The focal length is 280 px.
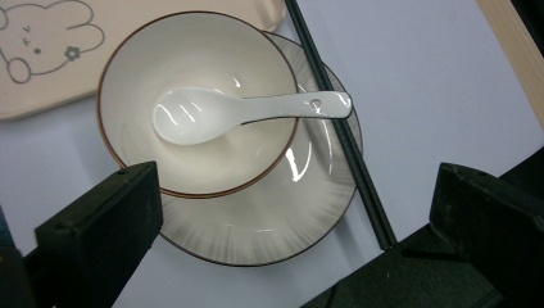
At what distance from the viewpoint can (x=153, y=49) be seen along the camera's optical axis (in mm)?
174

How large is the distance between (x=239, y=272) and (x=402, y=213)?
154 millimetres

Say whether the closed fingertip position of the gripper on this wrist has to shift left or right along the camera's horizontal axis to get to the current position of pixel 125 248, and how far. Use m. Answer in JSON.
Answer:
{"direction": "left", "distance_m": 0.046}

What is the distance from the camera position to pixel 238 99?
18.5 centimetres

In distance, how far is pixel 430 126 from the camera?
0.280m

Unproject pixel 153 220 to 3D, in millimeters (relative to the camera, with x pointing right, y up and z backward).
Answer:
(-36, -20, -84)

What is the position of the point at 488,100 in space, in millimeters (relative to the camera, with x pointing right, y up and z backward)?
(237, 58, -303)

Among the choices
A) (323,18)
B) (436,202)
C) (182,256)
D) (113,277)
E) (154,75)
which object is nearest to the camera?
(113,277)

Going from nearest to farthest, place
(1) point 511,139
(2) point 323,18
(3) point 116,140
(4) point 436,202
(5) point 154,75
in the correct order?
(4) point 436,202 < (3) point 116,140 < (5) point 154,75 < (2) point 323,18 < (1) point 511,139

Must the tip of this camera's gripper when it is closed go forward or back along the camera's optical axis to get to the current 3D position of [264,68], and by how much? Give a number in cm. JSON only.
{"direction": "forward", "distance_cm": 7.4}

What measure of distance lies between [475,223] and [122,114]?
0.178 metres

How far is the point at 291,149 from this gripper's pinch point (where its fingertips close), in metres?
0.123

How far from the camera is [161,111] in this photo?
0.194 metres

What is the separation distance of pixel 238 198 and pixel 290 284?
8.0 cm

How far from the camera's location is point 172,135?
19.3 centimetres

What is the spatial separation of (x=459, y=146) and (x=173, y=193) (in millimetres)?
280

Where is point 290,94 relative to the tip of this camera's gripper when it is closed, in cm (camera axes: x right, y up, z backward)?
(0.3, 4.2, -5.5)

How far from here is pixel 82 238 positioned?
0.180ft

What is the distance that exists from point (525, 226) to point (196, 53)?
0.615 feet

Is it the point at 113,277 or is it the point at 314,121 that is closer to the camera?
the point at 113,277

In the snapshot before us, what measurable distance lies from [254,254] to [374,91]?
0.622 feet

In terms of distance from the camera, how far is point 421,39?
30.1 cm

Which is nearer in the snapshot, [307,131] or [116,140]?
[116,140]

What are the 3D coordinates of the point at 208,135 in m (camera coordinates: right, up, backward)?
(-0.043, 0.012, -0.190)

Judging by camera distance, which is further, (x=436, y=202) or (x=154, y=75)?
(x=154, y=75)

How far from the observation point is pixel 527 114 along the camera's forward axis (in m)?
0.311

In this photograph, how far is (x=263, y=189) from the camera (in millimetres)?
223
